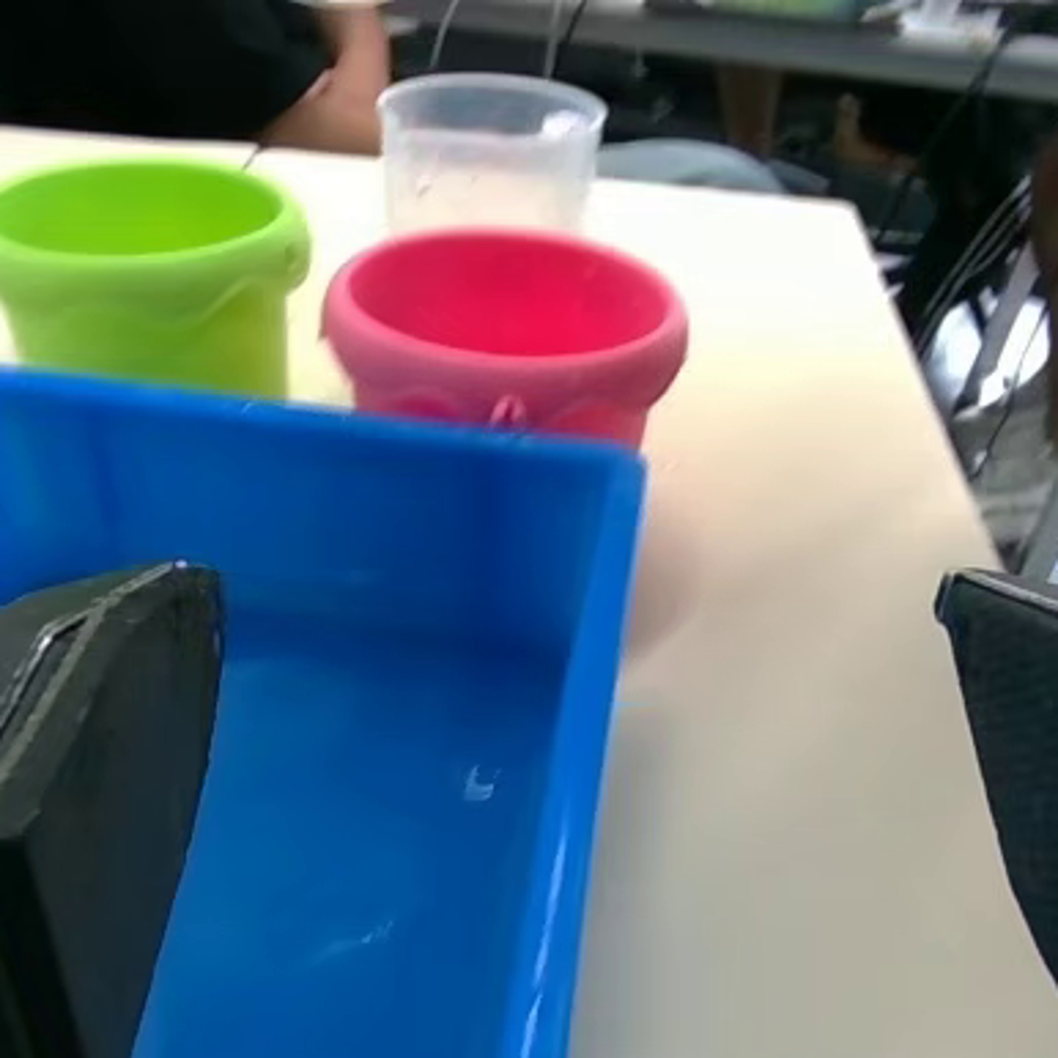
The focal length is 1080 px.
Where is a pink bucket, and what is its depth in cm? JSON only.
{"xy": [486, 327], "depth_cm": 37.5}
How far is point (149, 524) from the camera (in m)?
0.31
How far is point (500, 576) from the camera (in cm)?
29.7
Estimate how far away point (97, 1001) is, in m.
0.07
